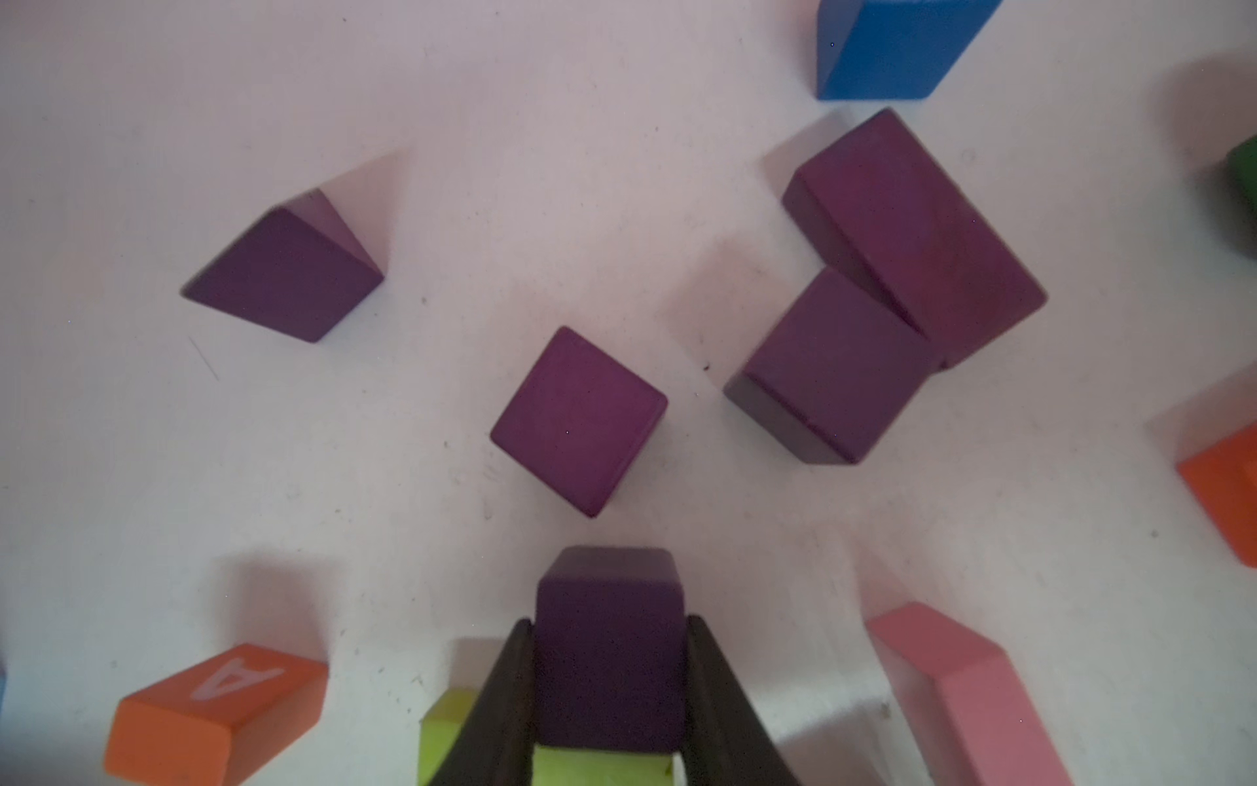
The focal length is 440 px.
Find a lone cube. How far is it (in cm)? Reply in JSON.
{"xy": [579, 419], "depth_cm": 9.9}
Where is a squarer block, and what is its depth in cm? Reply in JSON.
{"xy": [829, 369], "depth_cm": 9.4}
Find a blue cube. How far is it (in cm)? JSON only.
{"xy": [890, 49], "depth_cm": 11.3}
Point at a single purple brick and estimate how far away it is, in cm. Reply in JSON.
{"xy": [610, 666], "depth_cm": 8.9}
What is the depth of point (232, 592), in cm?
13.3
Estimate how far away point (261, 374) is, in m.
0.14
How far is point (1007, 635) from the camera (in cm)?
10.9
